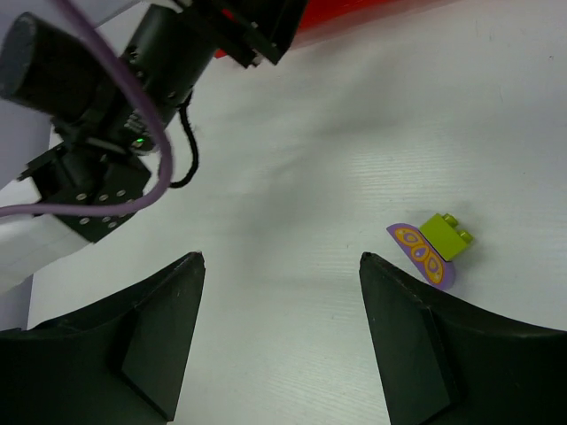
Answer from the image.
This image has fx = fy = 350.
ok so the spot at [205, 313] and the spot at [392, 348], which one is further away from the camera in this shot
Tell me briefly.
Farther: the spot at [205, 313]

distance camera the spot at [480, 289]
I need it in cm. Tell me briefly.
It's 26.4 cm away.

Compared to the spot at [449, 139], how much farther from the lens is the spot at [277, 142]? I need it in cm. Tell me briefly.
Close to 10.4 cm.

